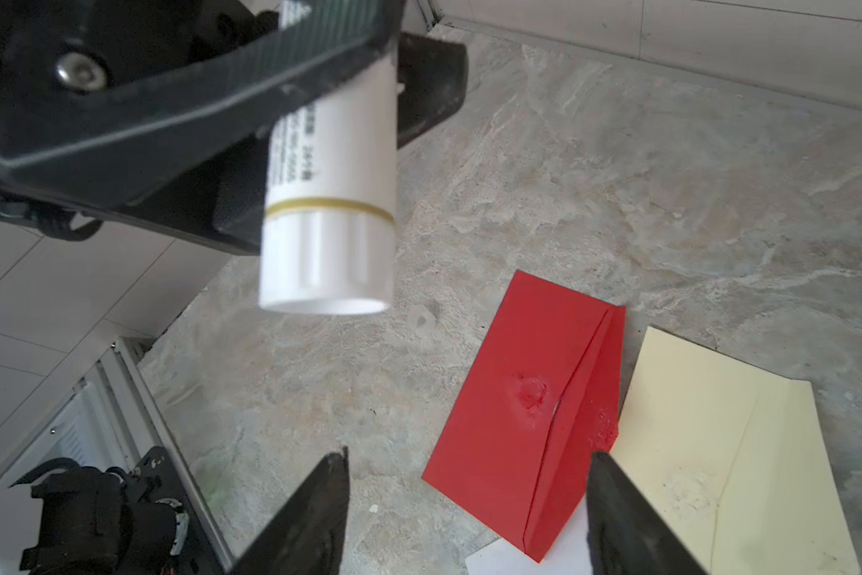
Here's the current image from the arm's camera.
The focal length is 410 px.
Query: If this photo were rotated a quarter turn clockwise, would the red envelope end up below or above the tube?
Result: below
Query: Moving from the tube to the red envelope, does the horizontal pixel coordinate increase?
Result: yes
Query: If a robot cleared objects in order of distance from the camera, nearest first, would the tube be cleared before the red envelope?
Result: yes
